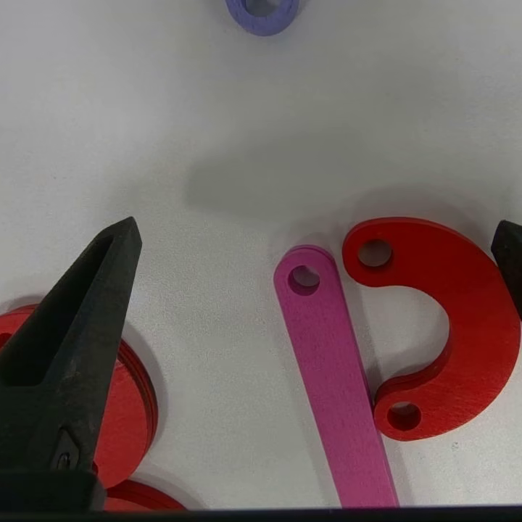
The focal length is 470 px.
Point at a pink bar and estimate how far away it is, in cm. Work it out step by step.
Position in the image: (330, 363)
Endpoints: (305, 388), (364, 371)
Span in the image = sqrt((364 - 305)^2 + (388 - 371)^2) = 61 px
Actual span ≈ 1.9 cm
Depth = focal length * actual span / span in the image = 470 * 1.9 / 61 = 14.6 cm
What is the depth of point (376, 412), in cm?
14.2
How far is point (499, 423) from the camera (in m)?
0.14
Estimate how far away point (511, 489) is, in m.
0.15
